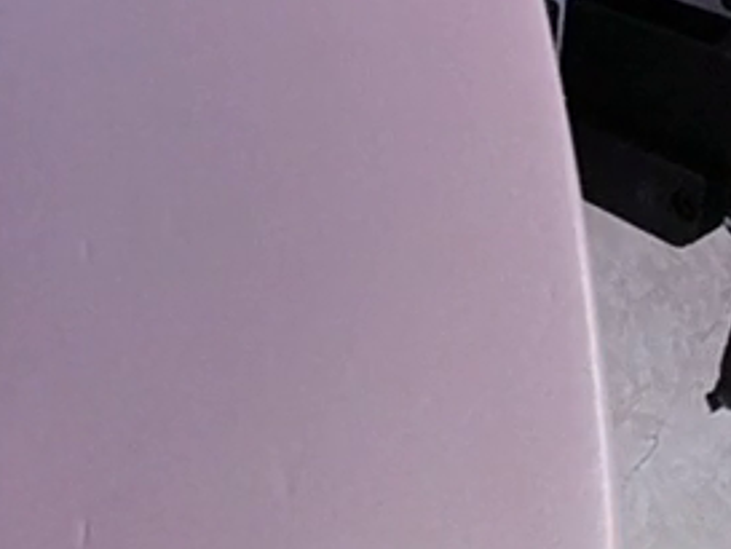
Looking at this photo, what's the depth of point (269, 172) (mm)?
Somewhere near 84mm.
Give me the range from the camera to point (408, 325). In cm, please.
Estimated at 8cm.
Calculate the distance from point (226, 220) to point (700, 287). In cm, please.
Around 54cm.
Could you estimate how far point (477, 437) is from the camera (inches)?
Around 3in.
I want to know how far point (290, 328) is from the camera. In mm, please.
Approximately 81mm.
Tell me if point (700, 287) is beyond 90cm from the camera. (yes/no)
No
